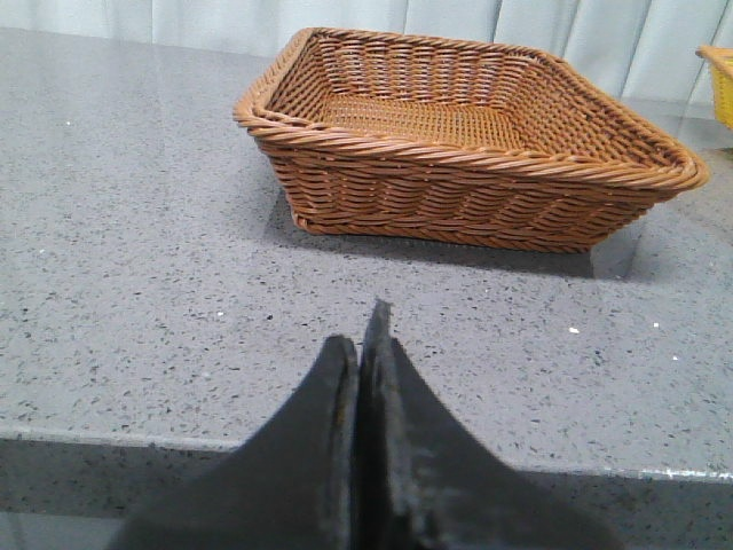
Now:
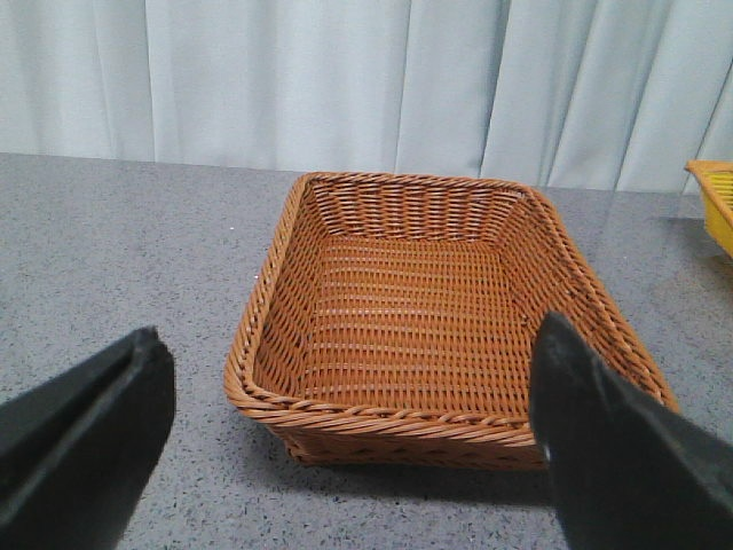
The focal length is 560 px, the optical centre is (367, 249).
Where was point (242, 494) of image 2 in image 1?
[248, 246]
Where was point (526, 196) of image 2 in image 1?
[538, 58]
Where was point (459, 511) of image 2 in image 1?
[473, 272]
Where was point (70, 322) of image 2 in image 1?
[65, 132]
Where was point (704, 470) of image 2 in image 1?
on the gripper
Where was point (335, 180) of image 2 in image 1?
[341, 36]
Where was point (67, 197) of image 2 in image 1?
[61, 59]
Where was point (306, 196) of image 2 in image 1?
[311, 45]
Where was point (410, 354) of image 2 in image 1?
hidden
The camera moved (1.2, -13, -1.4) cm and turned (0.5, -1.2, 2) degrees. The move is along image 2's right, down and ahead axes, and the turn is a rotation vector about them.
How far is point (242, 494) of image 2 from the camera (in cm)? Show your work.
In image 1: (248, 246)
Lens distortion: small
Corrected for the turn = (248, 246) rotated by (-0.5, 1.2, -2) degrees = (260, 255)
Shift in y = 255 - 494 = -239 px
Pixels from centre = 255 - 249 = 6 px
Depth = (focal length * move down - pixels from centre * move ahead) / shift = (560 * (-13) - 6 * (-1.4)) / (-239) = (-7280 - (-8.4)) / (-239) = -7271.6 / (-239) = 30.4 cm
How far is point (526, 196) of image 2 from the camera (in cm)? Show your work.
In image 1: (538, 58)
Lens distortion: small
Corrected for the turn = (538, 58) rotated by (-0.5, 1.2, -2) degrees = (544, 56)
Shift in y = 56 - 196 = -140 px
Pixels from centre = 56 - 249 = -193 px
Depth = (focal length * move down - pixels from centre * move ahead) / shift = (560 * (-13) - (-193) * (-1.4)) / (-140) = (-7280 - 270.2) / (-140) = -7550.2 / (-140) = 53.9 cm
